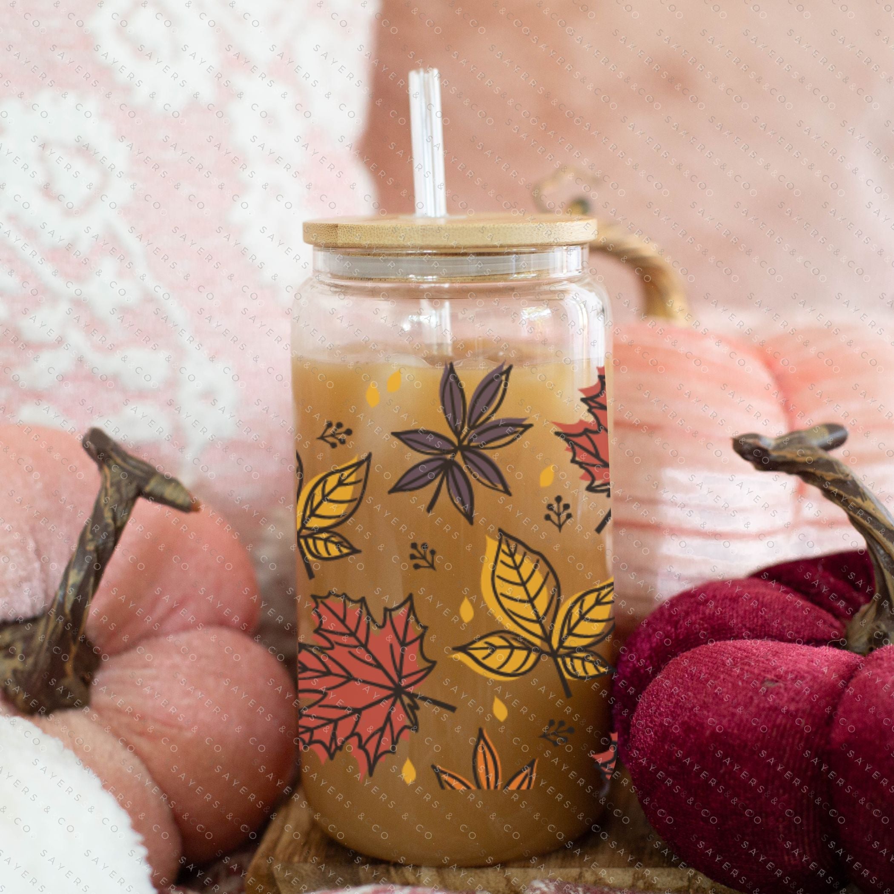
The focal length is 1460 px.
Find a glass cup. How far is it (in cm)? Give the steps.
Position in the image: (452, 533)
Edge pixels: (448, 220), (457, 863)
Span in the image = √((457 - 448)² + (863 - 220)²) = 643 px
Actual span ≈ 15.4 cm
Distance = focal length × actual span / span in the image = 1460 × 15.4 / 643 = 35.0 cm
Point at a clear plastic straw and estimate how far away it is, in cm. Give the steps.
Position in the image: (427, 143)
Edge pixels: (424, 70), (431, 216)
Span in the image = √((431 - 424)² + (216 - 70)²) = 146 px
Actual span ≈ 3.6 cm
Distance = focal length × actual span / span in the image = 1460 × 3.6 / 146 = 36.0 cm
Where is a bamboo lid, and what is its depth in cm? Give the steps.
Position in the image: (449, 233)
Edge pixels: (304, 233), (594, 230)
Span in the image = √((594 - 304)² + (233 - 230)²) = 290 px
Actual span ≈ 6.5 cm
Distance = focal length × actual span / span in the image = 1460 × 6.5 / 290 = 32.7 cm
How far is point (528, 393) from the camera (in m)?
0.341
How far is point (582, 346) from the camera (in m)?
0.349
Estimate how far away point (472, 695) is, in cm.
35.0
